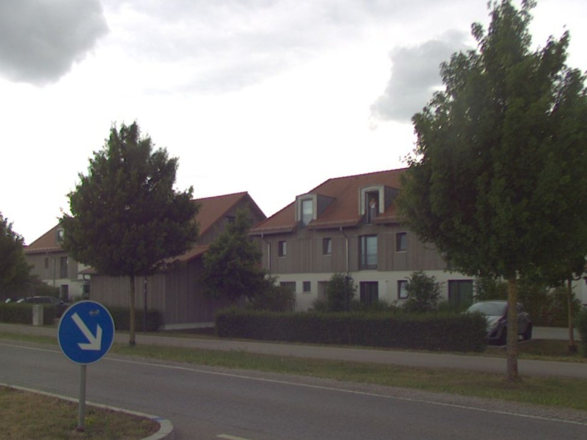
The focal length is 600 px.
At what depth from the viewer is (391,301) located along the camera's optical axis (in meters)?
37.6

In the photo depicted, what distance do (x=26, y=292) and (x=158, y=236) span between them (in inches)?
1147

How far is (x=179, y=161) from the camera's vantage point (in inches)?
777

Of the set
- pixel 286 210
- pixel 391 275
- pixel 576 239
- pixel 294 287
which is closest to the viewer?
pixel 576 239

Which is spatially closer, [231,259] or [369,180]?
[231,259]

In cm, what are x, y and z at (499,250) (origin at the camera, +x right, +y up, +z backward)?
(358, -55, -1108)

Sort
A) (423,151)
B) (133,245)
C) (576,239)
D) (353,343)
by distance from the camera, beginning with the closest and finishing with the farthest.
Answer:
(576,239)
(423,151)
(133,245)
(353,343)

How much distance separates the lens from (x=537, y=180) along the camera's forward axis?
11165mm

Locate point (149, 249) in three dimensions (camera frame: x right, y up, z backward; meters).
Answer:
(-4.55, -0.90, -18.55)

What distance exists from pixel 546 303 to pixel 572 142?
70.9 feet

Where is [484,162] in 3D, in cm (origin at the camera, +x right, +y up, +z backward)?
(352, 102, -1186)

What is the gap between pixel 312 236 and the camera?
41.3 m

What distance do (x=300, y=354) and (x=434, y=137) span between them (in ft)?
32.2

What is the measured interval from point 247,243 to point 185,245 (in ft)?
35.2

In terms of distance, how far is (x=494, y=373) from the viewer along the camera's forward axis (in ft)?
46.6

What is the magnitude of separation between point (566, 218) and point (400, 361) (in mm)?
6593

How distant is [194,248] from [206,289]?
8.43m

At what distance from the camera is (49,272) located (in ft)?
199

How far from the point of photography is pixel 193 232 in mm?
19589

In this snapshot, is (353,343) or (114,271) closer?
(114,271)

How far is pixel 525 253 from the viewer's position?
1139cm

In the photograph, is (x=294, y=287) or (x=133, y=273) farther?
(x=294, y=287)

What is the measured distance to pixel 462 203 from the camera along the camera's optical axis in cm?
1169
